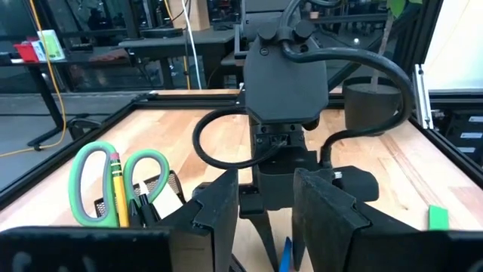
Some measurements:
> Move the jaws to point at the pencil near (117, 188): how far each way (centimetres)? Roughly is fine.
left 11 centimetres, down 5 centimetres
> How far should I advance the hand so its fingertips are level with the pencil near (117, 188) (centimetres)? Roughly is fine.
8 centimetres
